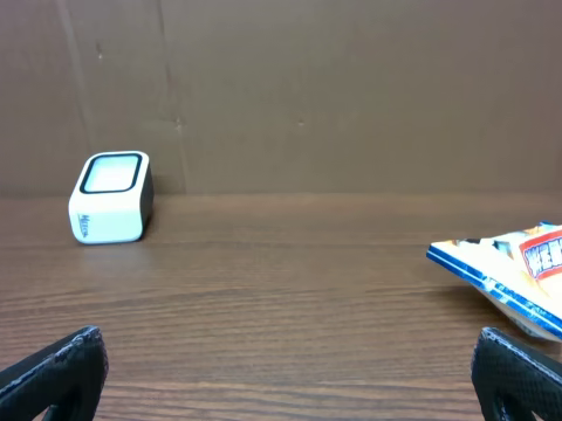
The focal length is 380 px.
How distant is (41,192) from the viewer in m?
0.66

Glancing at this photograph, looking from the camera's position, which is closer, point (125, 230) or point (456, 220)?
point (125, 230)

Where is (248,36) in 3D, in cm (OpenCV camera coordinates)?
(-4.6, -25.1, 54.6)

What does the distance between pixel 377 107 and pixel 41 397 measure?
577 mm

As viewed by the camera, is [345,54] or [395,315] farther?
[345,54]

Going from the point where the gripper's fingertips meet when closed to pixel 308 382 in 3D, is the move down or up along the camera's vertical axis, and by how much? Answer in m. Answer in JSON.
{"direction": "down", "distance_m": 0.101}

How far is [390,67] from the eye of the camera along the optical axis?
0.56 m

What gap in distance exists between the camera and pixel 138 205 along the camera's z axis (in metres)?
0.49

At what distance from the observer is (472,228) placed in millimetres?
513

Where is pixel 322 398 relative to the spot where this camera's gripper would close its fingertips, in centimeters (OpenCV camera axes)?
(3.0, 10.7, 19.0)

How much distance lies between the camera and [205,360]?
32.1 centimetres

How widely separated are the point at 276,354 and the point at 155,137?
1.395 ft

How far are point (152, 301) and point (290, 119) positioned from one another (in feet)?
1.12

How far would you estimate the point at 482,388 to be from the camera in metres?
0.09

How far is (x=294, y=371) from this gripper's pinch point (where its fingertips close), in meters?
0.23

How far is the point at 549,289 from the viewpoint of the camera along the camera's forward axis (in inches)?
13.90

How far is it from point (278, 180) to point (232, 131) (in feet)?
0.36

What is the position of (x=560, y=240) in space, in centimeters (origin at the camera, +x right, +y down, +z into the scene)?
(27.6, 3.0, 36.8)

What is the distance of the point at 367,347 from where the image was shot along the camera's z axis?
1.078 feet

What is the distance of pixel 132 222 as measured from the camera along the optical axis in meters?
0.50

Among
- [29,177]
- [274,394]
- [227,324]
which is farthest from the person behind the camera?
[29,177]

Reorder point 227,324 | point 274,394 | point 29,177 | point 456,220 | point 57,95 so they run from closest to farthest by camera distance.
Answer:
point 274,394
point 227,324
point 456,220
point 57,95
point 29,177

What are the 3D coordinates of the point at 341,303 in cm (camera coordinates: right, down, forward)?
(6.1, 9.4, 38.3)

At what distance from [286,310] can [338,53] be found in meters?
0.38

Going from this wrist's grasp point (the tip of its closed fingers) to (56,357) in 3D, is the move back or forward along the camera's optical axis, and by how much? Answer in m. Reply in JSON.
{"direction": "back", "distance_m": 0.017}

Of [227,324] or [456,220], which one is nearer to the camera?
[227,324]

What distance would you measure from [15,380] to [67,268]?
439 millimetres
